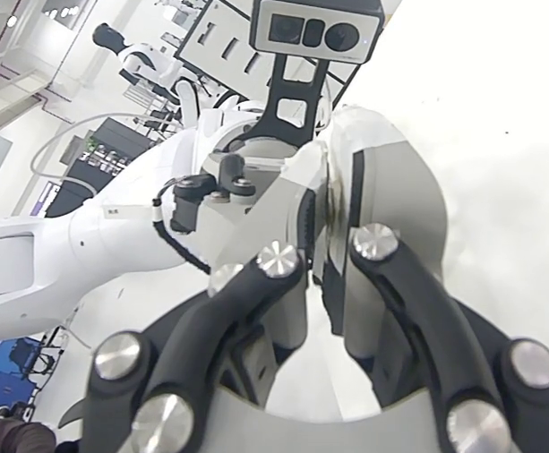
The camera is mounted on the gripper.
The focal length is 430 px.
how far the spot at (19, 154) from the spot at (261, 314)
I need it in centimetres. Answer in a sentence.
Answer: I'd say 645.5 cm.
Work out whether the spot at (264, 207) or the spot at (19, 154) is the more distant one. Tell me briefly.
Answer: Probably the spot at (19, 154).
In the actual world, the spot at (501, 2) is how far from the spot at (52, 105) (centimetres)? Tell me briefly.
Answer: Straight line: 618.8 cm.
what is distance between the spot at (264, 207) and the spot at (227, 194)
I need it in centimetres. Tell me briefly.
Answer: Around 10.7 cm.
